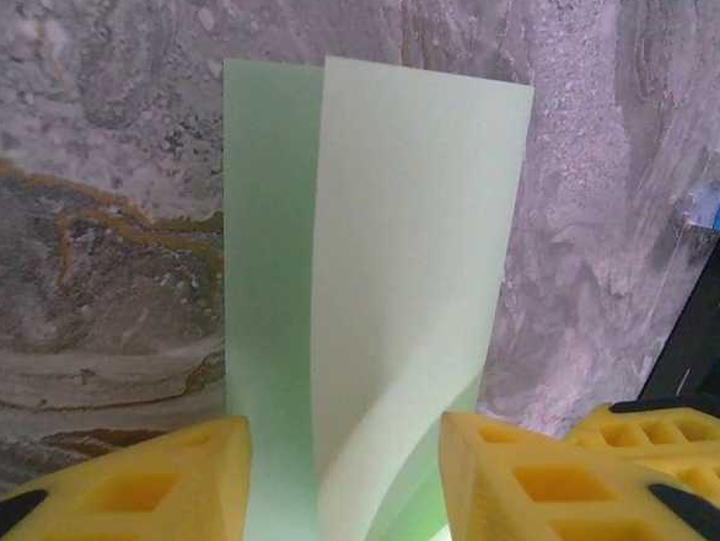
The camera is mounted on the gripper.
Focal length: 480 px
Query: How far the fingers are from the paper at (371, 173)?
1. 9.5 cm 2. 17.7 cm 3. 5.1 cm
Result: 3
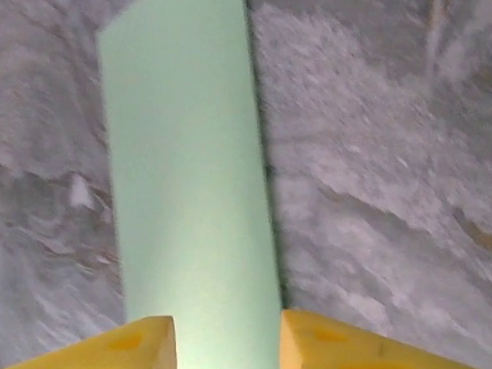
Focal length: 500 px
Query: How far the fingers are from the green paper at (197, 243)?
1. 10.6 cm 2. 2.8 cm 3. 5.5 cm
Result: 1
